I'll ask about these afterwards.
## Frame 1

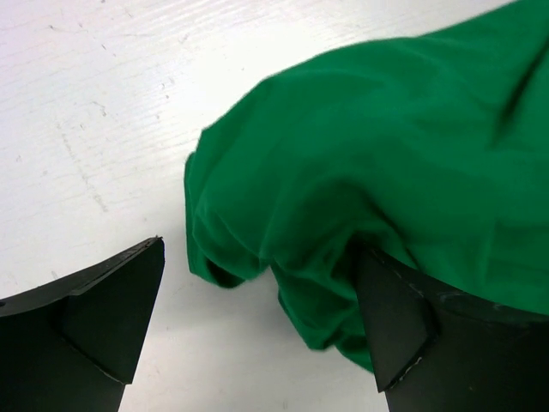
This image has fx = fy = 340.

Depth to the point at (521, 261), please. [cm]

17.4 centimetres.

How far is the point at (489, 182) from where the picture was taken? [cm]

16.2 centimetres.

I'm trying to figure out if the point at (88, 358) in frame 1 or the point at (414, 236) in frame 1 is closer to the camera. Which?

The point at (88, 358) in frame 1.

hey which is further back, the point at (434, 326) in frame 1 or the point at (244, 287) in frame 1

The point at (244, 287) in frame 1.

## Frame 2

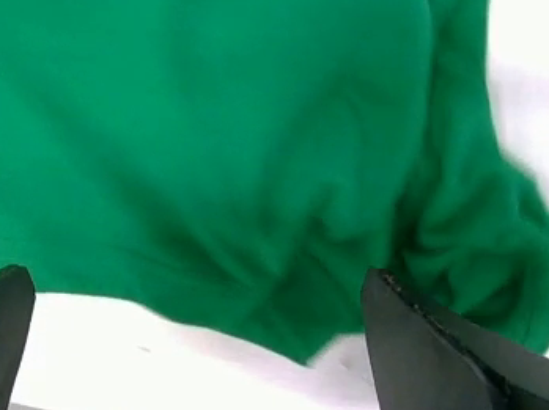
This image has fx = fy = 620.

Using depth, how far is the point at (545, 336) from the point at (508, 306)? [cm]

1.3 centimetres.

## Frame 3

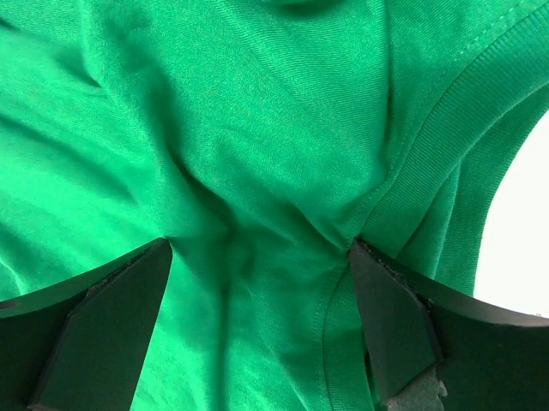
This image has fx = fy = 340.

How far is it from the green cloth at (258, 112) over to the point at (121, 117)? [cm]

6.4 centimetres.

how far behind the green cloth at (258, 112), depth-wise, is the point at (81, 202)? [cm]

3.6 centimetres.

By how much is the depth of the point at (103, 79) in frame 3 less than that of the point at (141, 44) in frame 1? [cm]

6.6 centimetres.

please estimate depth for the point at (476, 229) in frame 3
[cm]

13.5 centimetres.

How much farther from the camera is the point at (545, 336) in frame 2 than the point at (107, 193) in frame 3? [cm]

2.9 centimetres.

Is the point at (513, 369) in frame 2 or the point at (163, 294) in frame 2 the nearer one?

The point at (513, 369) in frame 2.

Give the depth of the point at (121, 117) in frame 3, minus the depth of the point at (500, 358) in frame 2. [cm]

5.6 centimetres.

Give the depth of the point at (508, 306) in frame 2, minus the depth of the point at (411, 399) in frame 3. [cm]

10.8 centimetres.

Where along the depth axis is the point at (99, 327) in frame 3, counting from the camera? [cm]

9.0 centimetres.

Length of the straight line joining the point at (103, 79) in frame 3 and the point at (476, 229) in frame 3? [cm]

16.7 centimetres.

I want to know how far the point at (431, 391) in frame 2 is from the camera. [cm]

10.6 centimetres.

